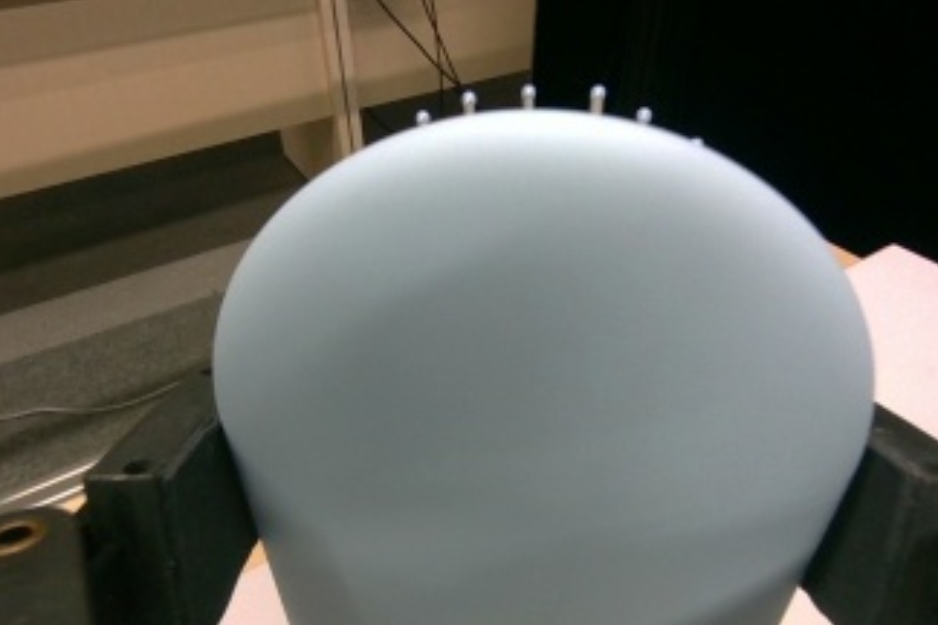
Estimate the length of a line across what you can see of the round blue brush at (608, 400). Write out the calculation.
Real span ≈ 7.7 cm
Endpoints: (215, 400), (872, 400)
Span in pixels = 872 - 215 = 657 px
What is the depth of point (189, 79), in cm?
128.0
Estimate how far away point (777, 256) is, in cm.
6.5
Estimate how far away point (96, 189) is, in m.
1.94
